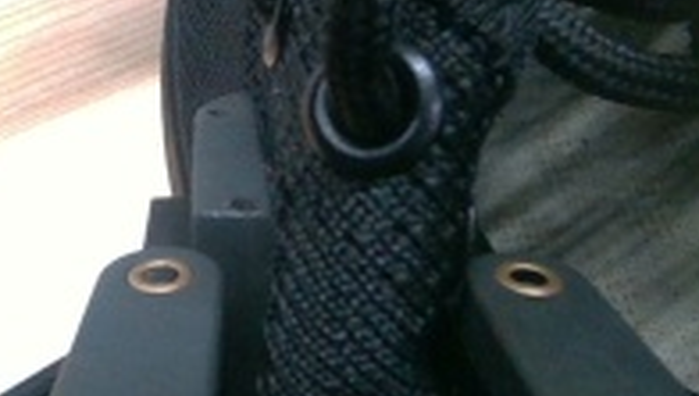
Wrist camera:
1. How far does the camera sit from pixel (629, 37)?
Roughly 0.100 m.
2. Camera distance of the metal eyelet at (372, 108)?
Its depth is about 0.077 m.
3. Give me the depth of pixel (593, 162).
Depth: 0.162 m.
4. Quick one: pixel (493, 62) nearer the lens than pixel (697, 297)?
Yep.
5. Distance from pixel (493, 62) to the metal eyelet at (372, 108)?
approx 0.014 m
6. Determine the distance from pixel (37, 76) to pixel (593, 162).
approx 0.118 m
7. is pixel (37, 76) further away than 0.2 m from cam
Nope.
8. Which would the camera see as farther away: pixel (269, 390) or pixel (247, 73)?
That would be pixel (247, 73).
